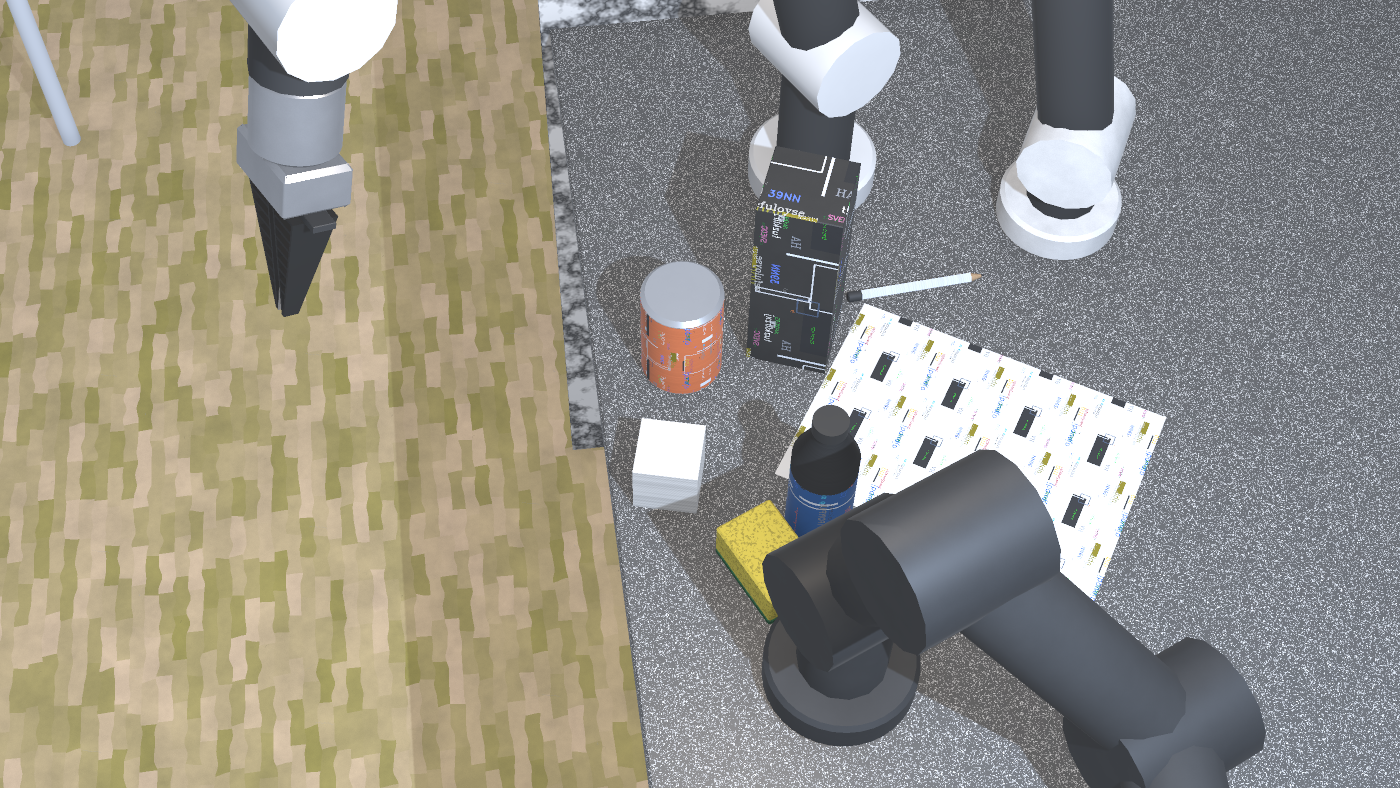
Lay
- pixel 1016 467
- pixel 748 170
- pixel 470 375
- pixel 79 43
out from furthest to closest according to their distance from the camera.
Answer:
pixel 79 43, pixel 470 375, pixel 748 170, pixel 1016 467

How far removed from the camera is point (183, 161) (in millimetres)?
2913

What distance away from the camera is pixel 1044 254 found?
1769 mm

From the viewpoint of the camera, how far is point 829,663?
1358 mm

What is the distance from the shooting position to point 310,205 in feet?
4.521

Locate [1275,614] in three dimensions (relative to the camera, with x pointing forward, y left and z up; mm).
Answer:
(1566, -489, -187)

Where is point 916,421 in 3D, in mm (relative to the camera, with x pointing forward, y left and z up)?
(1669, -196, -25)

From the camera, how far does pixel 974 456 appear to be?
121.2 cm

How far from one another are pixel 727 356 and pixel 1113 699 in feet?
1.862

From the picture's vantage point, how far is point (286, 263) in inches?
56.42

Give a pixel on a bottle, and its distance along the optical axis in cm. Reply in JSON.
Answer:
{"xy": [822, 471], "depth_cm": 148.5}

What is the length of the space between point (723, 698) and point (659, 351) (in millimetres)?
316

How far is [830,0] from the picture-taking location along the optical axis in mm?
1572

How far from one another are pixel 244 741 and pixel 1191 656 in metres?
1.422

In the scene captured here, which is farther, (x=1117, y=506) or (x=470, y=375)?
(x=470, y=375)

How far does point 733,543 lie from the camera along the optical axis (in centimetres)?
155.0

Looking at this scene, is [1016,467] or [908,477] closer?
[1016,467]

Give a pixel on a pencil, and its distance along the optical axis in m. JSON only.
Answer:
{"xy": [911, 286], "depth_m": 1.744}

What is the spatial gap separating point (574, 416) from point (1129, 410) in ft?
3.414
